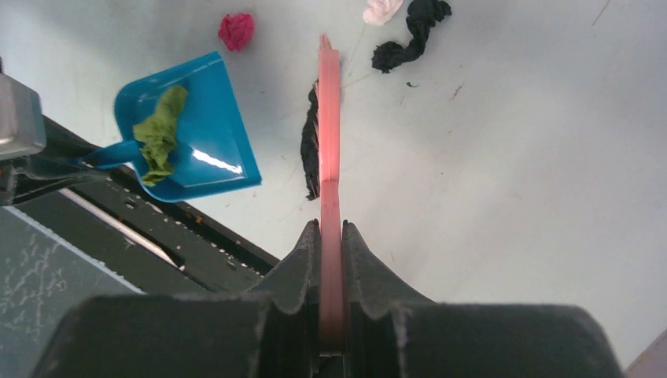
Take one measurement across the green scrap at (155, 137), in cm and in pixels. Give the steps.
Physical size ≈ 8.9 cm
Edges: (147, 186), (163, 93)
Apparent size = √((163 − 147)² + (186 − 93)²) = 94 px
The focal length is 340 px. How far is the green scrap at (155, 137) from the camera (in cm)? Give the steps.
Distance from the camera = focal length × physical size ÷ apparent size = 340 × 8.9 ÷ 94 = 32.2 cm
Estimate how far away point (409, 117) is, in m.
0.357
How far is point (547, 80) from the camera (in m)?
0.328
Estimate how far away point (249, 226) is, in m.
0.415
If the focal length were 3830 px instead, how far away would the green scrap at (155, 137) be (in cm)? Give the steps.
Distance from the camera = focal length × physical size ÷ apparent size = 3830 × 8.9 ÷ 94 = 362.6 cm
